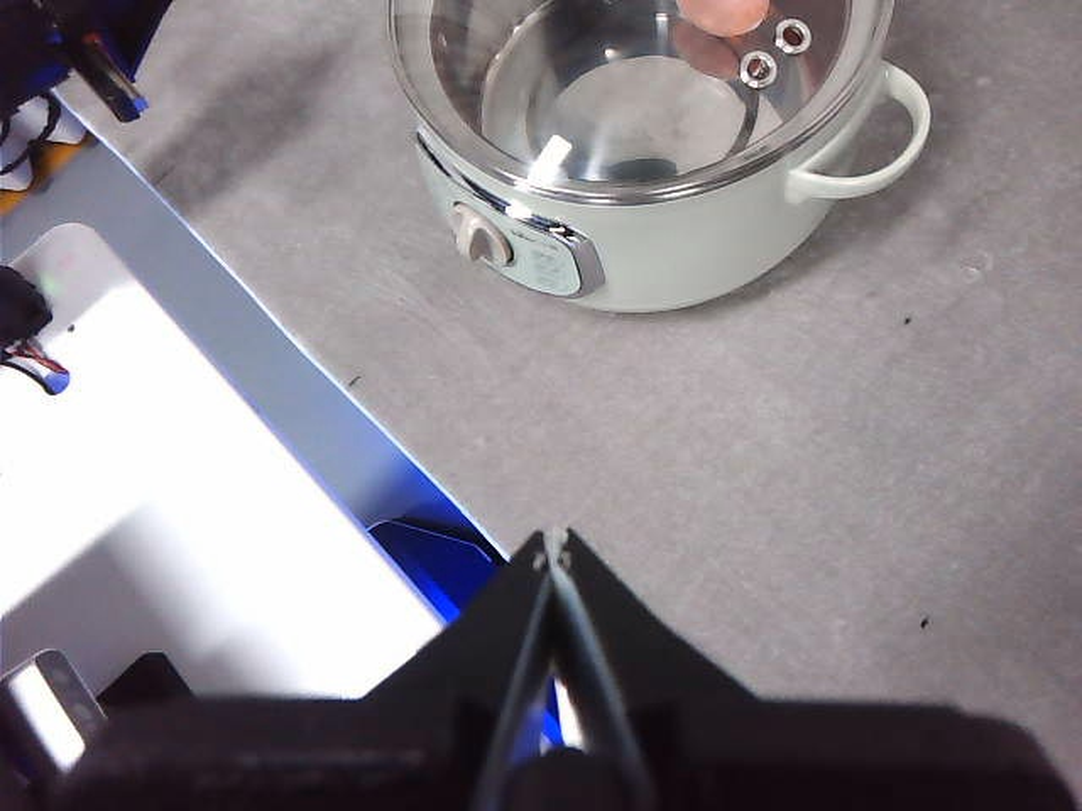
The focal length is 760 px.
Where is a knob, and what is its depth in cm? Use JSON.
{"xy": [479, 240], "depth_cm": 38.3}
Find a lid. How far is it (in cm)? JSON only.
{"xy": [577, 100], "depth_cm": 47.3}
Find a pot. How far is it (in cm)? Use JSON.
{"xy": [629, 161], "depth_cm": 44.8}
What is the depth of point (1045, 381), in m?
0.416
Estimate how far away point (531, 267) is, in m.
0.392
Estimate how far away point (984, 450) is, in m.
0.410
